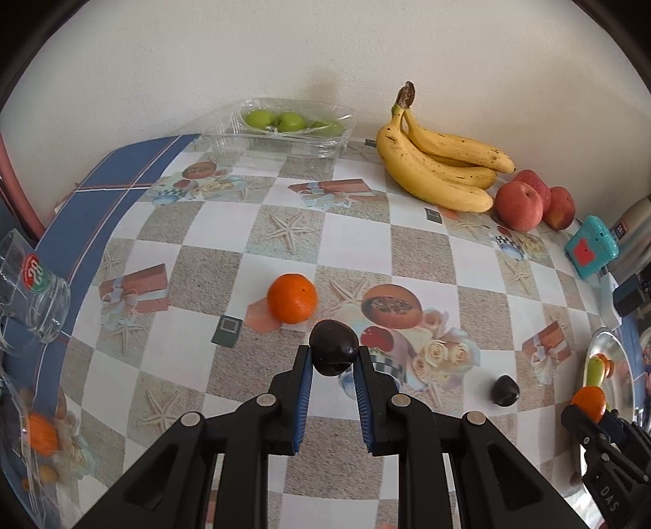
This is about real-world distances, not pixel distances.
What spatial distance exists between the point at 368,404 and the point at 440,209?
0.27 metres

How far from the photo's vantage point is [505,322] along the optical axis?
0.669ft

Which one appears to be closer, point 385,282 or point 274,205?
point 385,282

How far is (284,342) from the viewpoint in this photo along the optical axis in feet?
0.59

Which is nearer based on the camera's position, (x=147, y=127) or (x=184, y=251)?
(x=184, y=251)

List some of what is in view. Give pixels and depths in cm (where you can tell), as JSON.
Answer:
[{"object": "loose orange", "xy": [292, 298], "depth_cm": 17.0}, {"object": "dark plum", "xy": [334, 352], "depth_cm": 10.7}, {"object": "glass mug", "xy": [33, 285]}]

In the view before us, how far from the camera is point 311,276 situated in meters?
0.21

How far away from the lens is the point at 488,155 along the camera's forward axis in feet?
0.86

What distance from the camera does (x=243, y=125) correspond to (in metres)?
0.30

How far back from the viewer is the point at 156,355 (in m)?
0.16

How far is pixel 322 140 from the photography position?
0.24m

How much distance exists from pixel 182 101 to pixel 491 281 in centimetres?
54.3

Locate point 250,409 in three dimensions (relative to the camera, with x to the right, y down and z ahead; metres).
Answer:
(-0.025, 0.038, 0.068)

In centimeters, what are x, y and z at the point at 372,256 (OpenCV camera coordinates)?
(3.9, -2.7, 22.6)

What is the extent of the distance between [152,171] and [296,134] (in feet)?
0.79

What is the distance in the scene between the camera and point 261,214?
0.778 feet

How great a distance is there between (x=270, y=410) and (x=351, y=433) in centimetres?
11.0

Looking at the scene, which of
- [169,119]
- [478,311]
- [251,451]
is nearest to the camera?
[251,451]
